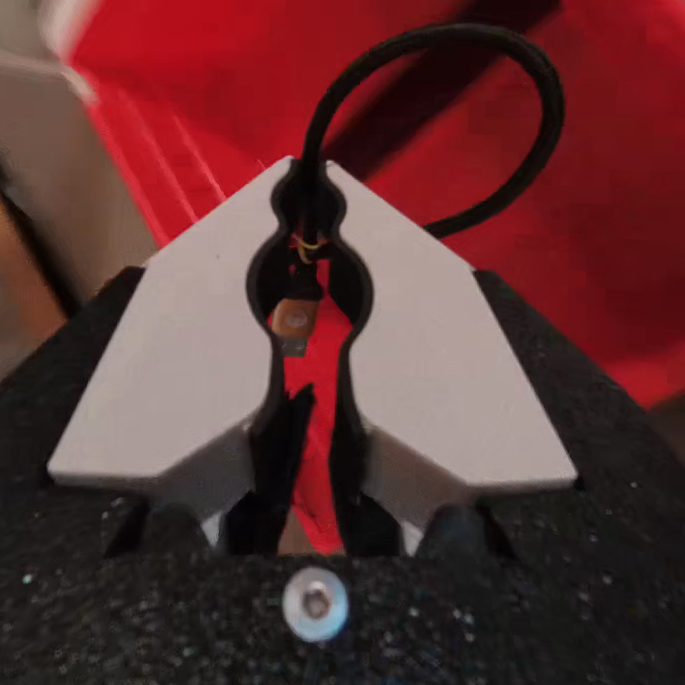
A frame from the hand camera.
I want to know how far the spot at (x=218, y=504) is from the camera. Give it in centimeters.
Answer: 7.7 centimeters.
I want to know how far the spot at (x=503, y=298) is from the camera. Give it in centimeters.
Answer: 9.3 centimeters.
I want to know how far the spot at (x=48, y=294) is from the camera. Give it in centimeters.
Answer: 46.3 centimeters.
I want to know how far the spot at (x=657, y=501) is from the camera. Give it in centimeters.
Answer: 7.0 centimeters.
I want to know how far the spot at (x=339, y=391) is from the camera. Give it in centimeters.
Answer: 8.0 centimeters.
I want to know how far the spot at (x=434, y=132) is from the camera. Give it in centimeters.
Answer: 27.5 centimeters.
